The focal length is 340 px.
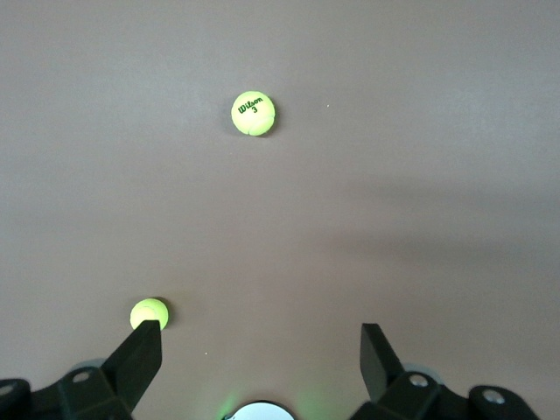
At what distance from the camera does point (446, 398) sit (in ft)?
0.336

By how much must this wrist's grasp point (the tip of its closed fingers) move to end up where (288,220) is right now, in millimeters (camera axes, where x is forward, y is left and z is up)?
(448, -20, 51)

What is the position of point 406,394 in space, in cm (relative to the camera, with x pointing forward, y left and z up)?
(9.9, -3.6, -5.3)

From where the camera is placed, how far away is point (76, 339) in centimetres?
69.2

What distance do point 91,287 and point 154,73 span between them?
1.392 ft

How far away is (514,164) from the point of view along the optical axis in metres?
0.569

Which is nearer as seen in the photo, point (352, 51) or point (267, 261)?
point (352, 51)

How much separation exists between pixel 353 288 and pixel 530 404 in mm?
431

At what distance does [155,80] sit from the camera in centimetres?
57.0

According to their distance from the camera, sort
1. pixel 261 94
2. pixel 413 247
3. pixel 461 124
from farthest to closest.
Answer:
1. pixel 413 247
2. pixel 461 124
3. pixel 261 94

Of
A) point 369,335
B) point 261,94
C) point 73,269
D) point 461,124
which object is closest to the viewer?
point 369,335

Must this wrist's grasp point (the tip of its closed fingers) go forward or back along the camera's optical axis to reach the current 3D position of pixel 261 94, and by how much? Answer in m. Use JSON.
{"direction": "forward", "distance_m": 0.360}

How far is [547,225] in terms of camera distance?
0.589m

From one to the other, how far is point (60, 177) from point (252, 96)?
1.281 ft

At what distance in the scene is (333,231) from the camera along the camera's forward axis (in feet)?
2.008

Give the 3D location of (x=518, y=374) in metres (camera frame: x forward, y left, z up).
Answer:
(0.655, -0.459, -0.312)

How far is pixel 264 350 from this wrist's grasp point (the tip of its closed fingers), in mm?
552

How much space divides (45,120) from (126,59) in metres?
0.186

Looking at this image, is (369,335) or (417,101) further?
(417,101)

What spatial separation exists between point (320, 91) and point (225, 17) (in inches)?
7.64

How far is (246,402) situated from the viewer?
706 millimetres

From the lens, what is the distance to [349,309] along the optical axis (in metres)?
0.645

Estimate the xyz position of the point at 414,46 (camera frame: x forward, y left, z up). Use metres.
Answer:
(0.538, -0.210, 0.267)

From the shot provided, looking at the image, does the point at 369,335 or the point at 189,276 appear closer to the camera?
the point at 369,335

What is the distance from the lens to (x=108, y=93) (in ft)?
1.901

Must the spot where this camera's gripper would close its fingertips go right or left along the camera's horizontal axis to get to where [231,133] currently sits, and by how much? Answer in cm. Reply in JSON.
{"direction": "left", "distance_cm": 7.8}

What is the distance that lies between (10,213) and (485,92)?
0.875 metres
